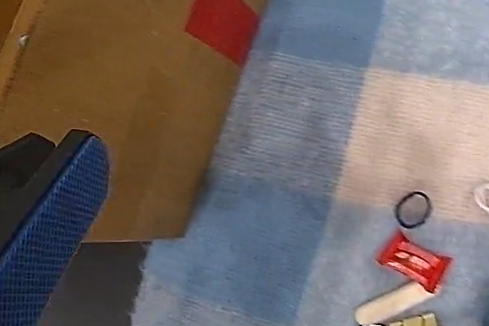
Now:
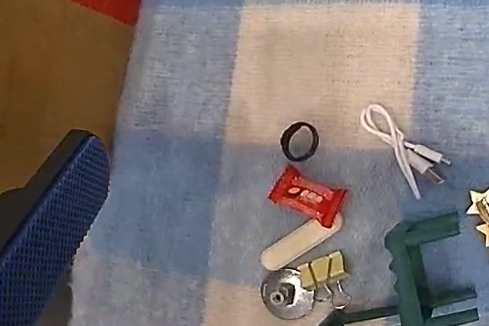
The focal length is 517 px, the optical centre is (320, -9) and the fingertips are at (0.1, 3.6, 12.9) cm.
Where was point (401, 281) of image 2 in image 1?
out of view
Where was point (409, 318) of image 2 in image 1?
out of view
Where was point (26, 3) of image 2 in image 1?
[162, 42]
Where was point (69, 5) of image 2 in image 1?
[198, 45]
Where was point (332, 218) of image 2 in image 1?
[434, 283]
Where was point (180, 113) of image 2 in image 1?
[289, 165]
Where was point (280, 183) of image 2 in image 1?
[388, 247]
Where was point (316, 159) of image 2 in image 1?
[426, 227]
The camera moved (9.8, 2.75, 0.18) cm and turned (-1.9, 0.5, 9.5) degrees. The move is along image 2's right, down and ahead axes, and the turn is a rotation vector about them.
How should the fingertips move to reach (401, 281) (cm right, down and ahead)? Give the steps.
In image 1: out of view, so can't triangulate
Estimated depth: about 23.9 cm
Right of the camera: about 4.2 cm
Down from the camera: about 15.2 cm
Offset = (right, down, depth) - fingertips = (4.2, 15.2, 23.9) - (0.1, 3.6, 12.9) = (4.1, 11.6, 11.0) cm
Between the fingers? no
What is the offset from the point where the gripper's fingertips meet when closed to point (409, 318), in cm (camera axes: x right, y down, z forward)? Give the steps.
In image 1: out of view, so can't triangulate
Estimated depth: about 23.1 cm
Right of the camera: about 4.7 cm
Down from the camera: about 17.3 cm
Offset = (right, down, depth) - fingertips = (4.7, 17.3, 23.1) - (0.1, 3.6, 12.9) = (4.6, 13.7, 10.2) cm
Between the fingers? no
